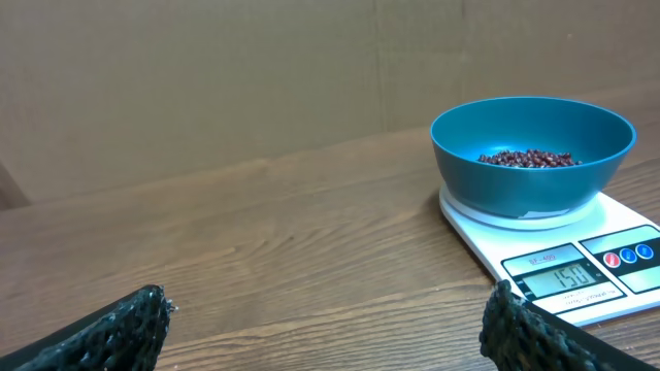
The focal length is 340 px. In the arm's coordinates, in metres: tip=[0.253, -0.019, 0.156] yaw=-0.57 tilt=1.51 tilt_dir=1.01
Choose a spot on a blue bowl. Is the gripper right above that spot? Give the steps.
Blue bowl: pixel (558, 125)
Spot straight below the gripper: below the picture
Error right in the picture ~ 0.236 m
Error up in the picture ~ 0.280 m
Picture right, in the arm's axes = (cos(yaw), sin(yaw)) = (cos(-0.57), sin(-0.57)) = (0.842, -0.540)
Picture up, in the arm's axes = (-sin(yaw), cos(yaw)) = (0.540, 0.842)
Move = error right * picture right + error up * picture up = 0.236 * (0.842, -0.540) + 0.280 * (0.540, 0.842) = (0.350, 0.108) m
New position = tip + move = (0.253, -0.019) + (0.350, 0.108) = (0.603, 0.089) m
Distance to move = sqrt(0.350**2 + 0.108**2) = 0.366 m
Lined up (within 0.02 m)? 0.366 >= 0.02, so no
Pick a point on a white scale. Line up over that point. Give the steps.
White scale: pixel (575, 258)
Spot straight below the gripper: below the picture
Error right in the picture ~ 0.186 m
Error up in the picture ~ 0.145 m
Picture right, in the arm's axes = (cos(yaw), sin(yaw)) = (cos(-0.57), sin(-0.57)) = (0.842, -0.540)
Picture up, in the arm's axes = (-sin(yaw), cos(yaw)) = (0.540, 0.842)
Move = error right * picture right + error up * picture up = 0.186 * (0.842, -0.540) + 0.145 * (0.540, 0.842) = (0.235, 0.022) m
New position = tip + move = (0.253, -0.019) + (0.235, 0.022) = (0.488, 0.003) m
Distance to move = sqrt(0.235**2 + 0.022**2) = 0.236 m
Lined up before the move (within 0.02 m)? 0.236 >= 0.02, so no
